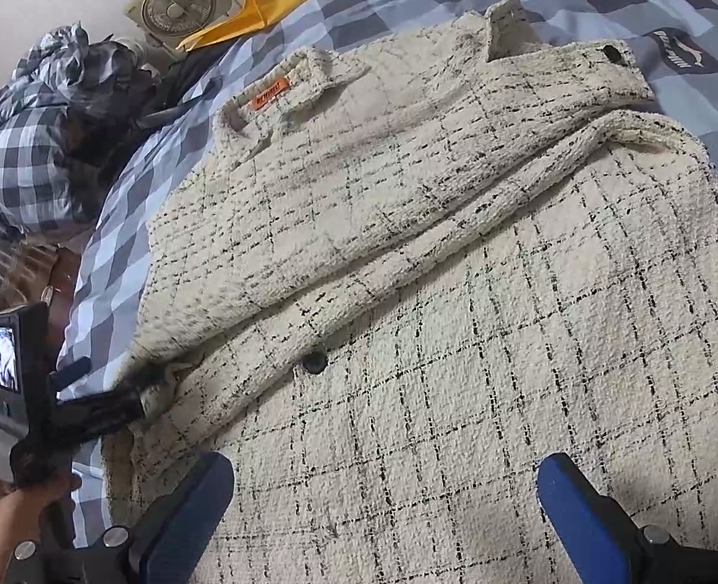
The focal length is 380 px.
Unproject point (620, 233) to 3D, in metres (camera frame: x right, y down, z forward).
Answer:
(0.108, -0.029, 0.129)

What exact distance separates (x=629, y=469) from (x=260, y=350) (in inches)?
7.09

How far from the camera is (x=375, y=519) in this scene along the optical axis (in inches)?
5.23

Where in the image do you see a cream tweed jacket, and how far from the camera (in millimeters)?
[446, 314], 157 millimeters

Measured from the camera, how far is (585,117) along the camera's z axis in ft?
0.518

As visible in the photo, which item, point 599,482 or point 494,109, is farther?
point 494,109

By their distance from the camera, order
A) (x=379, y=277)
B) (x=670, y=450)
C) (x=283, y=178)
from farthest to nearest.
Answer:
(x=283, y=178) → (x=379, y=277) → (x=670, y=450)

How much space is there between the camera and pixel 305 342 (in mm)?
180

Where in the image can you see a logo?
(685,57)

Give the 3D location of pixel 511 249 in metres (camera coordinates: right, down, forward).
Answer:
(0.066, -0.020, 0.155)

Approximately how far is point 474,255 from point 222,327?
15.3cm

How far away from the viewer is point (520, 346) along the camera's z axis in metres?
0.134

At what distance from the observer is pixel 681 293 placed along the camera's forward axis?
10.7 cm

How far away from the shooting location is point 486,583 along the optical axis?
0.332 feet

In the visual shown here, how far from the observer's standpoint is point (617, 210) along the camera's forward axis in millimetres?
134

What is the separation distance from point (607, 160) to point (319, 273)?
0.160 metres

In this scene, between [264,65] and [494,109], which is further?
[264,65]

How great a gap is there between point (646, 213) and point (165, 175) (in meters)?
0.516

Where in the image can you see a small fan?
(181, 5)

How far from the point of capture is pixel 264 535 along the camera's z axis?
0.500 ft

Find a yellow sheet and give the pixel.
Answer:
(269, 2)
